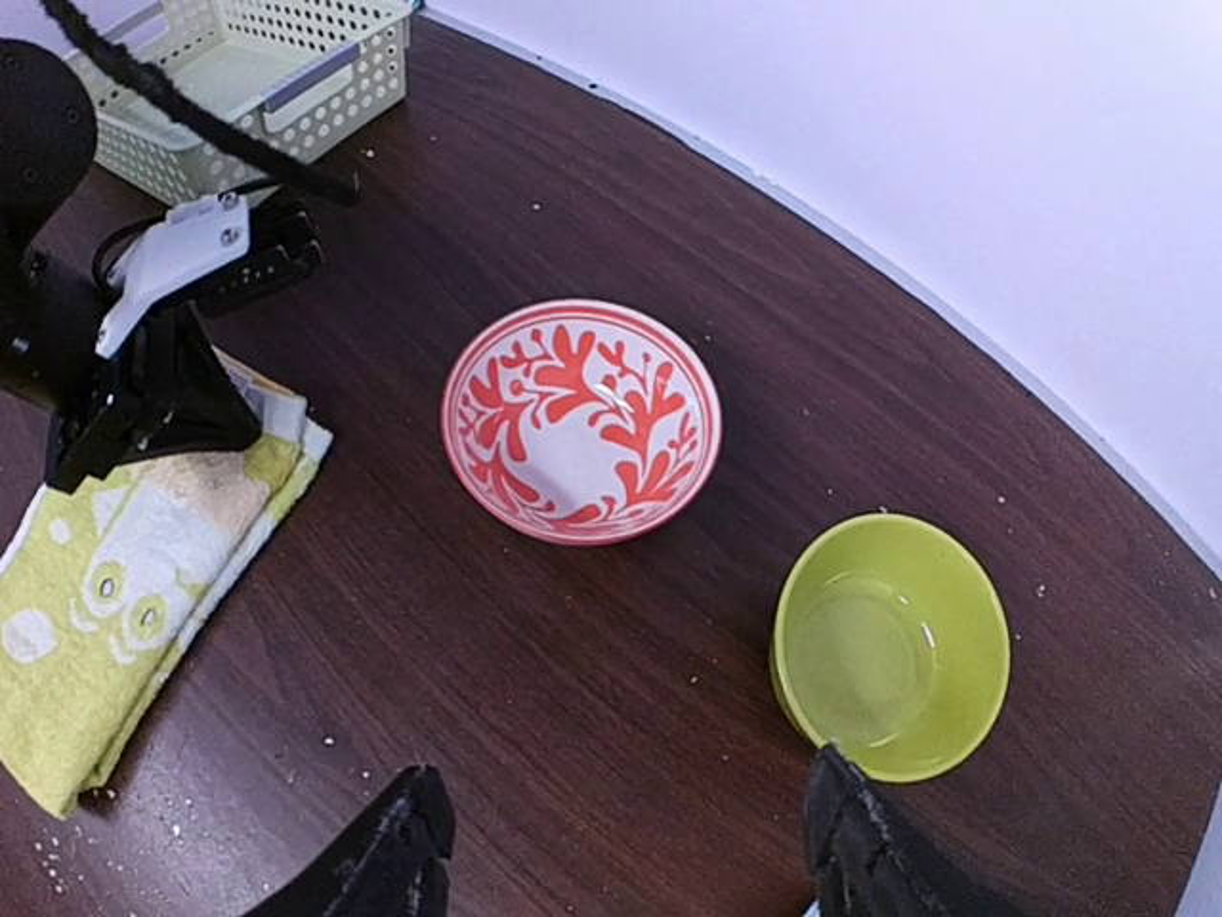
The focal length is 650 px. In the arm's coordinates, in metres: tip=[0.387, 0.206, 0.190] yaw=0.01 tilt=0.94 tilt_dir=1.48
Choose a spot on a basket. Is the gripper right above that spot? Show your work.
Basket: pixel (298, 71)
Where the gripper would land: (574, 796)
Offset right in the image ≈ -0.192 m
Offset up in the image ≈ 0.376 m
Image right, in the arm's axes = (cos(yaw), sin(yaw)) = (cos(0.01), sin(0.01)) = (1.000, 0.010)
Image up, in the arm's axes = (-sin(yaw), cos(yaw)) = (-0.010, 1.000)
Move = offset right * image right + offset up * image up = -0.192 * (1.000, 0.010) + 0.376 * (-0.010, 1.000) = (-0.196, 0.374) m
New position = tip + move = (0.387, 0.206) + (-0.196, 0.374) = (0.191, 0.580) m
Length of the move = sqrt((-0.196)^2 + 0.374^2) = 0.422 m
Lined up (within 0.02 m)? 0.422 >= 0.02, so no
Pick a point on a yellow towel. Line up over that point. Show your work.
Yellow towel: pixel (117, 572)
Where the gripper would land: (574, 796)
Offset right in the image ≈ -0.233 m
Offset up in the image ≈ 0.079 m
Image right, in the arm's axes = (cos(yaw), sin(yaw)) = (cos(0.01), sin(0.01)) = (1.000, 0.010)
Image up, in the arm's axes = (-sin(yaw), cos(yaw)) = (-0.010, 1.000)
Move = offset right * image right + offset up * image up = -0.233 * (1.000, 0.010) + 0.079 * (-0.010, 1.000) = (-0.234, 0.077) m
New position = tip + move = (0.387, 0.206) + (-0.234, 0.077) = (0.153, 0.283) m
Length of the move = sqrt((-0.234)^2 + 0.077^2) = 0.246 m
Already lined up (within 0.02 m)? 0.246 >= 0.02, so no
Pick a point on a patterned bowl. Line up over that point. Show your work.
Patterned bowl: pixel (579, 411)
Where the gripper would land: (574, 796)
Offset right in the image ≈ -0.001 m
Offset up in the image ≈ 0.174 m
Image right, in the arm's axes = (cos(yaw), sin(yaw)) = (cos(0.01), sin(0.01)) = (1.000, 0.010)
Image up, in the arm's axes = (-sin(yaw), cos(yaw)) = (-0.010, 1.000)
Move = offset right * image right + offset up * image up = -0.001 * (1.000, 0.010) + 0.174 * (-0.010, 1.000) = (-0.003, 0.174) m
New position = tip + move = (0.387, 0.206) + (-0.003, 0.174) = (0.384, 0.380) m
Length of the move = sqrt((-0.003)^2 + 0.174^2) = 0.174 m
Already lined up (within 0.02 m)? 0.174 >= 0.02, so no
